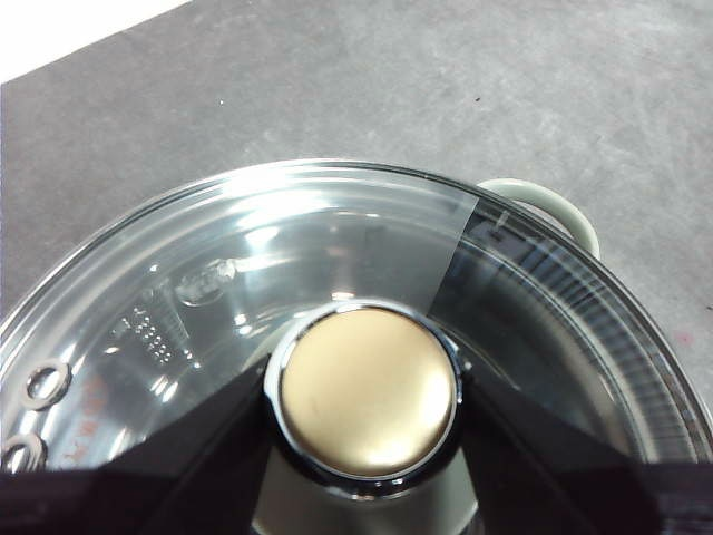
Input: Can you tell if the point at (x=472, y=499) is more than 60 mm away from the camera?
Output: yep
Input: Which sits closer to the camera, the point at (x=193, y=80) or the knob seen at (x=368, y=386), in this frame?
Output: knob seen at (x=368, y=386)
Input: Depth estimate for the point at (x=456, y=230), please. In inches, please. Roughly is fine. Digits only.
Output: 9
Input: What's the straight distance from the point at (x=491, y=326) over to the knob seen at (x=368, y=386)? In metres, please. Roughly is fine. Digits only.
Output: 0.12
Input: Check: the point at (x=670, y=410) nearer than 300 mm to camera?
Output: yep
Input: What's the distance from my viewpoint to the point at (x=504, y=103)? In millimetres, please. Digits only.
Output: 459
